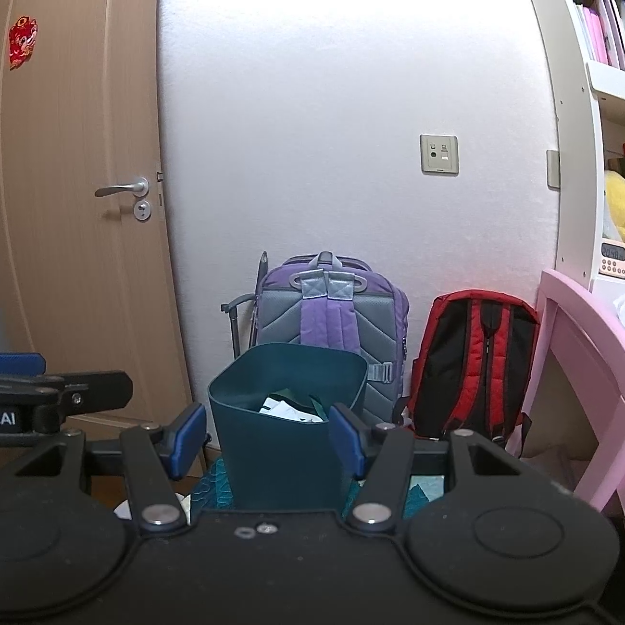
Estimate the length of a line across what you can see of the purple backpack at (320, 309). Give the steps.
Physical size ≈ 33.3 cm
Opposite edges: (266, 273), (403, 364)
Apparent size = √((403 - 266)² + (364 - 273)²) = 164 px
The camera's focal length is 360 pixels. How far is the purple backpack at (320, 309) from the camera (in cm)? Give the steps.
Depth = focal length · physical size / apparent size = 360 · 33.3 / 164 = 73.1 cm
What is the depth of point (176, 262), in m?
1.02
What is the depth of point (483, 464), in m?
0.07
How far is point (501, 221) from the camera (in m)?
0.63
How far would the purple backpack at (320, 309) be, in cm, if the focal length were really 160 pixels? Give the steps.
Depth = focal length · physical size / apparent size = 160 · 33.3 / 164 = 32.5 cm
